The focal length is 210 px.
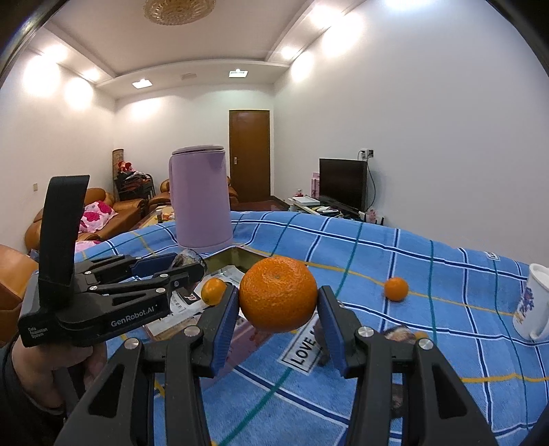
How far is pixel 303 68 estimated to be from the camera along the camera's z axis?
8.177ft

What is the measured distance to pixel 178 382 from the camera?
0.150 ft

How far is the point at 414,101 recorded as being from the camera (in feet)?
3.45

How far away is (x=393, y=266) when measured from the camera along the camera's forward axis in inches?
13.00

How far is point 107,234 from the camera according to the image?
5.719 ft

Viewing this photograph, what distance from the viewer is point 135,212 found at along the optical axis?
261.9 cm

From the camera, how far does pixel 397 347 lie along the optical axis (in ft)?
0.21

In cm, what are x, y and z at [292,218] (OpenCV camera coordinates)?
(3.6, -4.2, 48.5)

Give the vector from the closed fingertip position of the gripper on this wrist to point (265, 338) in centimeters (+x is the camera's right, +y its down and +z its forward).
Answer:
(-1.4, 7.8, 8.8)

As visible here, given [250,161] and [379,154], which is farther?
[250,161]

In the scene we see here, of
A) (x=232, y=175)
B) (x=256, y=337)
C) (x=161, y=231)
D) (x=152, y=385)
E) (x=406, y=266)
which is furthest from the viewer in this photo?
(x=232, y=175)

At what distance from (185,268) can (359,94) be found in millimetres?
2180

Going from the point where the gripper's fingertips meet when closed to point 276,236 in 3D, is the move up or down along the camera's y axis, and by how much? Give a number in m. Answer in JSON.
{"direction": "up", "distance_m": 0.037}

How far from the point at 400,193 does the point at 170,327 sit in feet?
5.50

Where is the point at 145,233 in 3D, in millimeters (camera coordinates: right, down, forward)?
(-338, -8, 471)

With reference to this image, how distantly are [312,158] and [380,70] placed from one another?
1617 mm

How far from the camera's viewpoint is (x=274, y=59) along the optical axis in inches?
105.82

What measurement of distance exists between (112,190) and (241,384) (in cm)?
477.8

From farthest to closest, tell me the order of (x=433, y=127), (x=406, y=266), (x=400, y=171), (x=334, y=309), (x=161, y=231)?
(x=400, y=171) → (x=433, y=127) → (x=161, y=231) → (x=406, y=266) → (x=334, y=309)

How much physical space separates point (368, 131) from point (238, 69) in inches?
118.92

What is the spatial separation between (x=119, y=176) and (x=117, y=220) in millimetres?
1619

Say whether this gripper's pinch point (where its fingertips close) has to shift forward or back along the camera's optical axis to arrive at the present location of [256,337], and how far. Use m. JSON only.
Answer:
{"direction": "forward", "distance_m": 0.073}

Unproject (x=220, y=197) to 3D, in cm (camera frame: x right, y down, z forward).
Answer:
(-12.1, -8.4, 43.7)

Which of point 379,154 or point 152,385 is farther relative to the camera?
point 379,154

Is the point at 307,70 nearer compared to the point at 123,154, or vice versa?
the point at 307,70

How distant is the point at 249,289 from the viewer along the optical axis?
4.31 inches

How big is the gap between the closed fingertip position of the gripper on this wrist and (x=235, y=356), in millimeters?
106
